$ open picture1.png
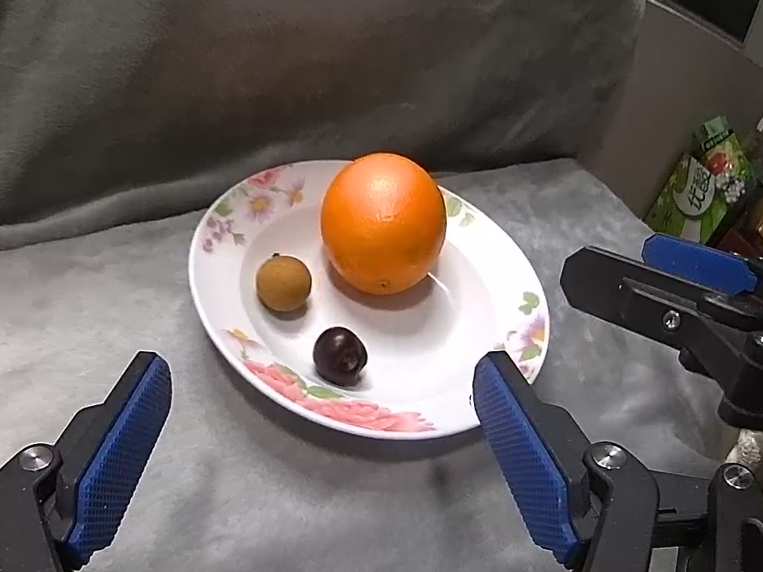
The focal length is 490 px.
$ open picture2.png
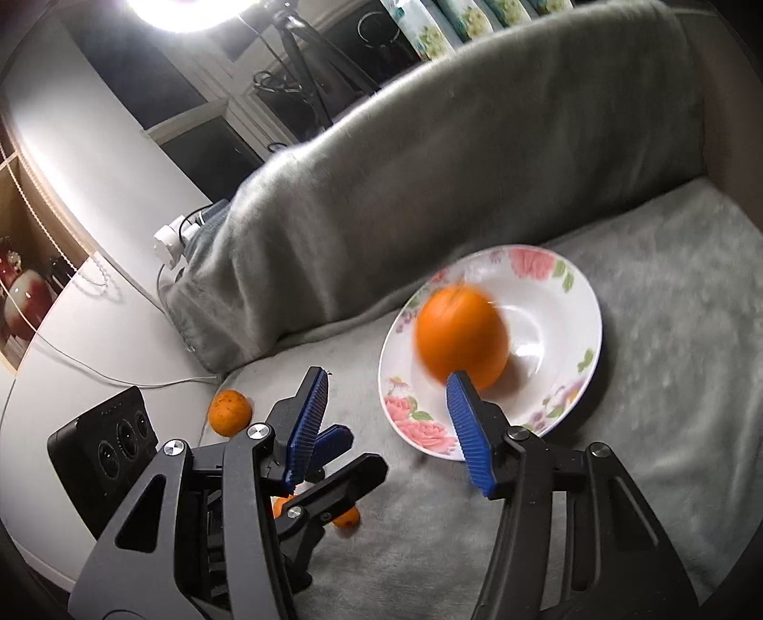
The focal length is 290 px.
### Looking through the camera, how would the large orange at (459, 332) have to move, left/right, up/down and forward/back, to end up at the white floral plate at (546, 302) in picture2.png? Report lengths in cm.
right by 8.2 centimeters / up by 1.7 centimeters / forward by 3.6 centimeters

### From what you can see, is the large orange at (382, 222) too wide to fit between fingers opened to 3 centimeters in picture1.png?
yes

